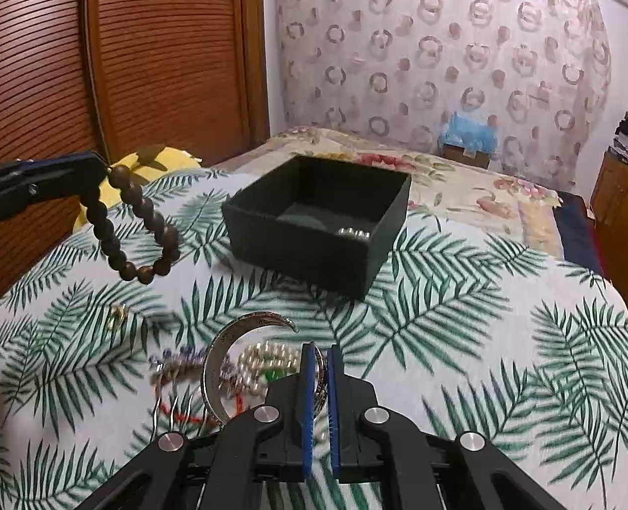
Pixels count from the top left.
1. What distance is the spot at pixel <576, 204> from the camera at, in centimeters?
95.4
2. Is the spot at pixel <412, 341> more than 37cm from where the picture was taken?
no
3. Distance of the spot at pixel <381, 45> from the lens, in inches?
65.1
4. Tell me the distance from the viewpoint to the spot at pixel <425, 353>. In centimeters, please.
18.8
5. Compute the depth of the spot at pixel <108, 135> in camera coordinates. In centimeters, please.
74.9
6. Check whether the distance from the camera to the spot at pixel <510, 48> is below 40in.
no
